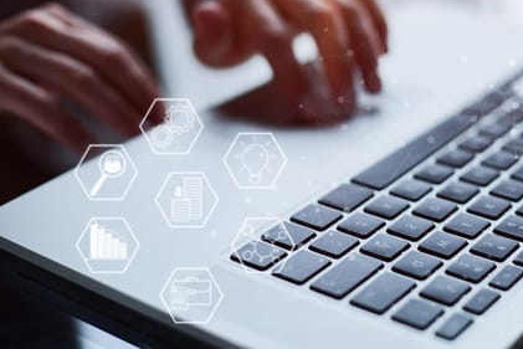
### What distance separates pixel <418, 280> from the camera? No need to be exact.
Around 18 in.

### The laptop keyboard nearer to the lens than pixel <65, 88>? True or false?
True.

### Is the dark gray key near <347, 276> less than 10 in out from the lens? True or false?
False.

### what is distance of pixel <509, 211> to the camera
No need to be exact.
Depth: 19 in.

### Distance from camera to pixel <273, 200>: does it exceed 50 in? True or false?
False.

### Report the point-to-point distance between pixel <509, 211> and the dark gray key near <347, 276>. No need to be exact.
Around 3 in.

